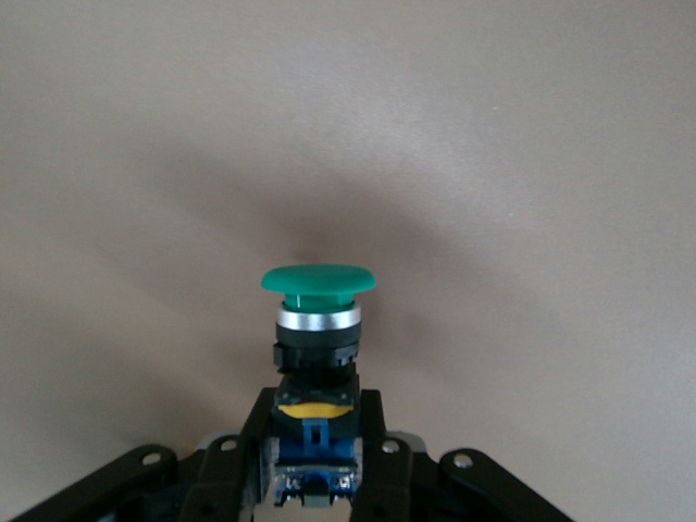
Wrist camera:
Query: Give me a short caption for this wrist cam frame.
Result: Push button held in a black gripper
Query: Which has the larger depth value, point (305, 395) or point (486, 208)?
Result: Point (486, 208) is the more distant one.
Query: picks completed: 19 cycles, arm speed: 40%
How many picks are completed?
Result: 19 cycles
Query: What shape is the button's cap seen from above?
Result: Round, like a mushroom head
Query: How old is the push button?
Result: Can't tell its age from a photo.
